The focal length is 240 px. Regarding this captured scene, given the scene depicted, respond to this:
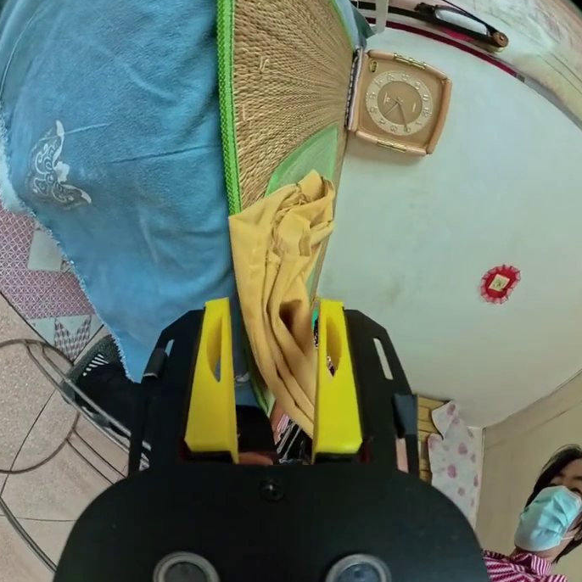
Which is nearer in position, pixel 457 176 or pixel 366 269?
pixel 457 176

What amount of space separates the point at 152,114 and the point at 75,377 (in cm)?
92.8

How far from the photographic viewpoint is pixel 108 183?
18.2 cm

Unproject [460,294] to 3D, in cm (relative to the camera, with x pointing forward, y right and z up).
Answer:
(165.8, 136.5, -0.6)

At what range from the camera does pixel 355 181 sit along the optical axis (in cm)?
142.7

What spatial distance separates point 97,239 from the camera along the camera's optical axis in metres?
0.266

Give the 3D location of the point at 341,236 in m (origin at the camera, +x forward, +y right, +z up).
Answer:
(1.702, 0.369, 0.400)

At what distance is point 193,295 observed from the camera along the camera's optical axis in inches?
11.24

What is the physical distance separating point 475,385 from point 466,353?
662 mm

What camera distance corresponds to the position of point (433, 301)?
177.5cm

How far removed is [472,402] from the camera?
7.733 ft

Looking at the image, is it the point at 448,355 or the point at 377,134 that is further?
the point at 448,355

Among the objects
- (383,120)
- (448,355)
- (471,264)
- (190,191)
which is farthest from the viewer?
(448,355)

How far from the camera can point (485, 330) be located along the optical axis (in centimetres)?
175.2

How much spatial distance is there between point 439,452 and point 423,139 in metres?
2.873

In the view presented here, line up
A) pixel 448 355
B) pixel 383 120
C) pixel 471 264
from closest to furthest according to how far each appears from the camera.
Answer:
pixel 383 120 → pixel 471 264 → pixel 448 355

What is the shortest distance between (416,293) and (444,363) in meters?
0.997

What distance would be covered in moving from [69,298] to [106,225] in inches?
28.00

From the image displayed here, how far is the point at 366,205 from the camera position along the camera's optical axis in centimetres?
150.5

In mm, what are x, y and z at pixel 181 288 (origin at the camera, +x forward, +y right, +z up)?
(282, -138, 4)

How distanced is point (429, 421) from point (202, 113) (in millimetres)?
3201

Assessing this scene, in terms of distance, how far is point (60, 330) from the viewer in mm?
616

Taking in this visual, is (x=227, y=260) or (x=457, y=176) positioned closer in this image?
(x=227, y=260)
